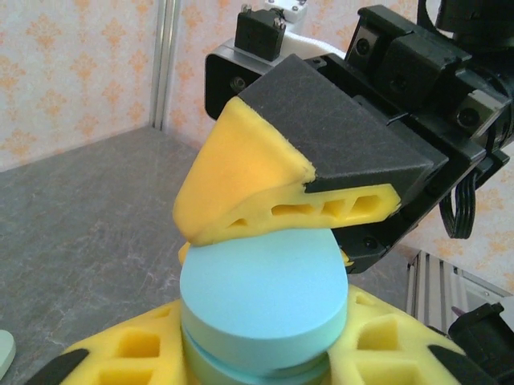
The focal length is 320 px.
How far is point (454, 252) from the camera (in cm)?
65.7
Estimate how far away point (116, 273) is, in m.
0.442
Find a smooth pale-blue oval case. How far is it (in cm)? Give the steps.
Location: (265, 296)
Edges: (182, 318), (348, 288)
Size in the image = sqrt((348 - 182)^2 + (318 - 288)^2) = 169 px
True size: about 3.6 cm
Depth = focal length * true size / size in the image = 320 * 3.6 / 169 = 6.8 cm
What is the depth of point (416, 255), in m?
0.687
